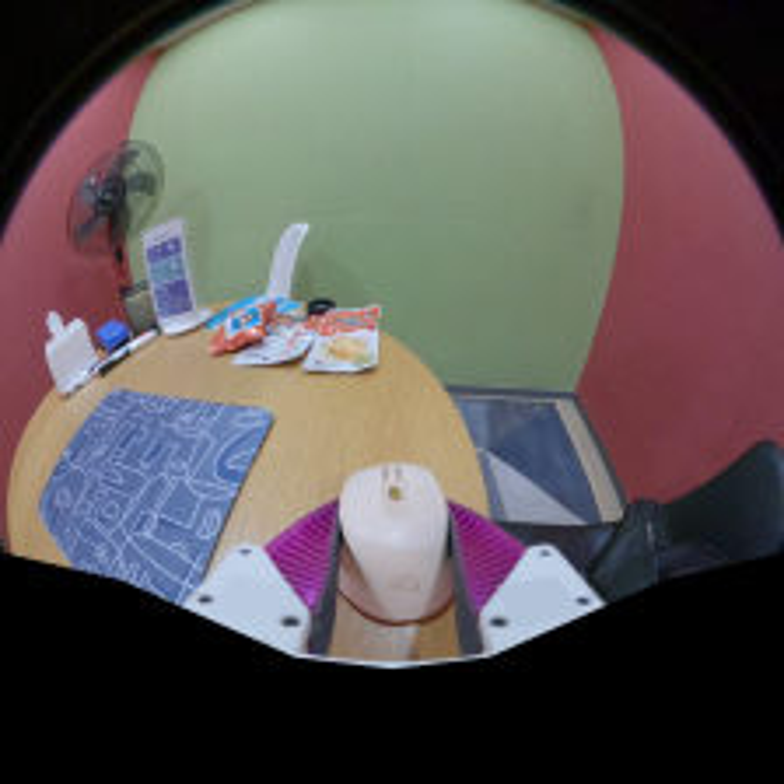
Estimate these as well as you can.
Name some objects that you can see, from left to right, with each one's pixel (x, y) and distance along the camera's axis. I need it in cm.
white sign stand: [166, 260], 36.5 cm
orange blue snack bag: [246, 327], 37.6 cm
white chair: [281, 271], 82.3 cm

